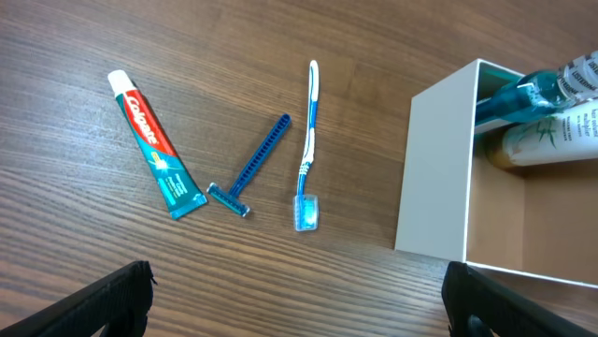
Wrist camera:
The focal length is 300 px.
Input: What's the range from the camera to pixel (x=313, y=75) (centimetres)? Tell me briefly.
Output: Roughly 33.8 centimeters from the viewpoint.
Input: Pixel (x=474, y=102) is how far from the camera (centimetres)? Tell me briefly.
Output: Somewhere near 26.4 centimeters.
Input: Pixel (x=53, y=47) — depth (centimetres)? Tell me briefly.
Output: I'd say 28.1 centimeters.
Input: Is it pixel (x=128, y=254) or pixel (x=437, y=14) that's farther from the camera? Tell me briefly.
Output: Pixel (x=437, y=14) is the more distant one.
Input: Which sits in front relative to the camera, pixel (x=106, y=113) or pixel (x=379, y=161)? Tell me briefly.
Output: Pixel (x=106, y=113), I think.
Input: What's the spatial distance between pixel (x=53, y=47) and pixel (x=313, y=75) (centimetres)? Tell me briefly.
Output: Roughly 25.2 centimeters.
